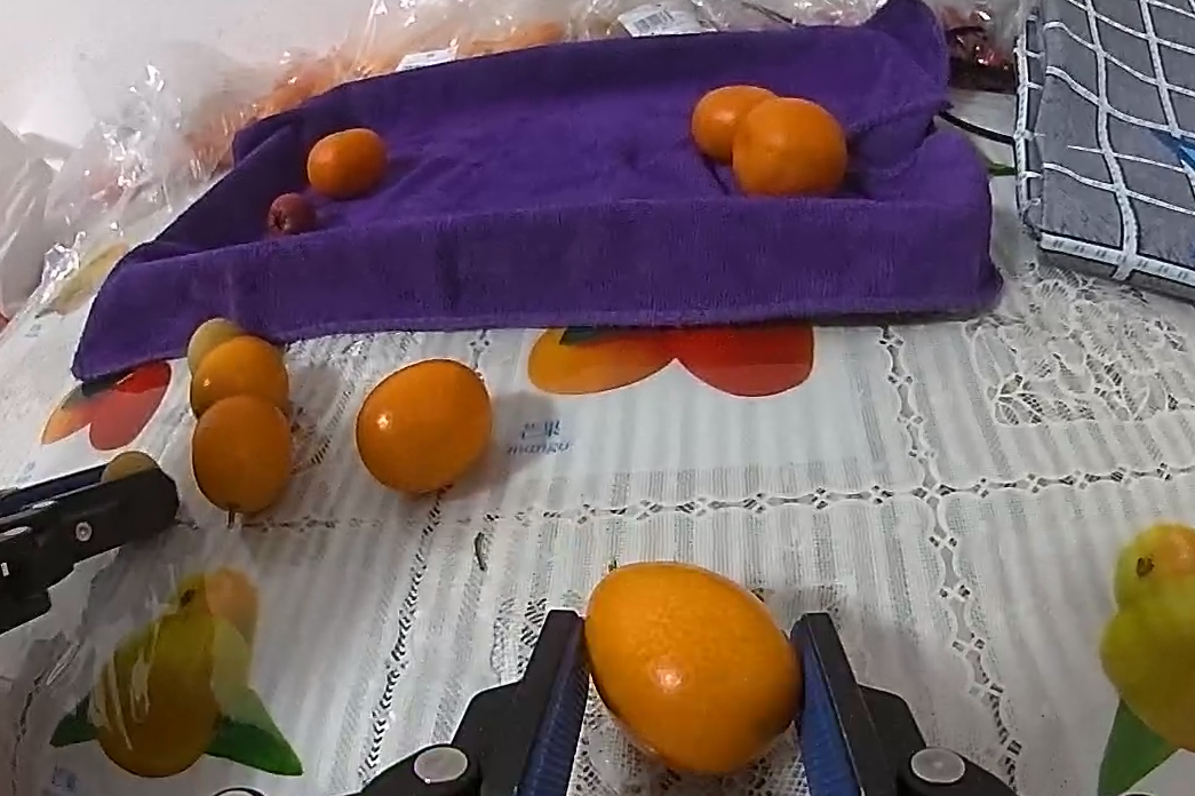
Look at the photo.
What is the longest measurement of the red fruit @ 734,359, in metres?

Estimated 0.036 metres.

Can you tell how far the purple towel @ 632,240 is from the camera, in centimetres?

The purple towel @ 632,240 sits about 19.4 centimetres away.

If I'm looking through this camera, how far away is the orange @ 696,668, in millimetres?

The depth is 97 millimetres.

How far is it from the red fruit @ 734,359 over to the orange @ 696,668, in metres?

Looks like 0.113 metres.

